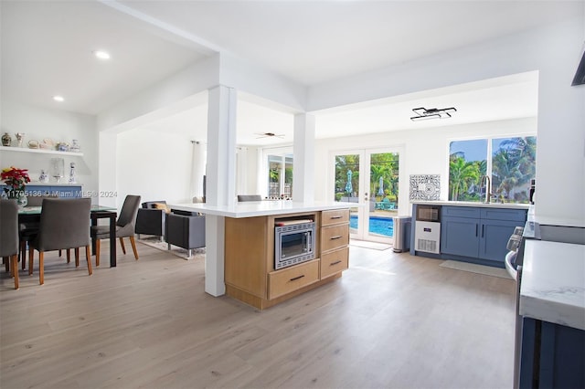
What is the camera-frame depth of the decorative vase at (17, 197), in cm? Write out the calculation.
Edge pixels: (6, 196), (27, 196)
Physical size across the line of sight ≈ 25.4 cm
Size in pixels = 27 − 6 = 21 px
Focal length ≈ 290 px
Depth = focal length × physical size / size in pixels = 290 × 25.4 / 21 = 350.8 cm
